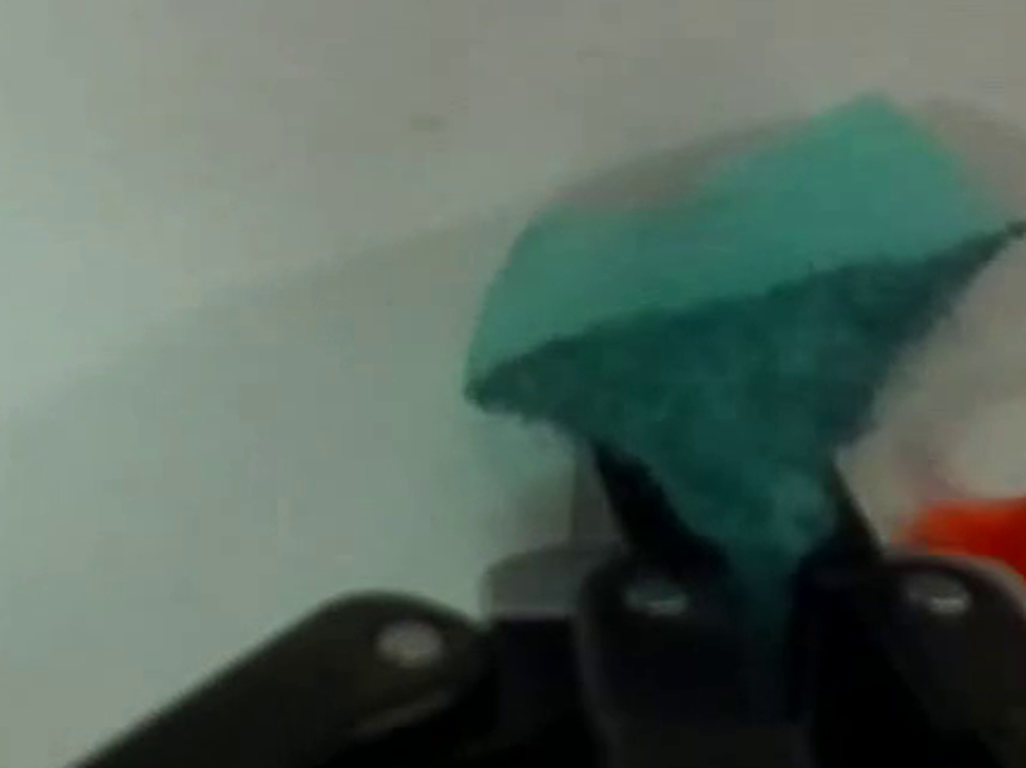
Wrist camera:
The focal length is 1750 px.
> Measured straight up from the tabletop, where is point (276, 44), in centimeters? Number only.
0.0
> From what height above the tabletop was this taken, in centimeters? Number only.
16.2
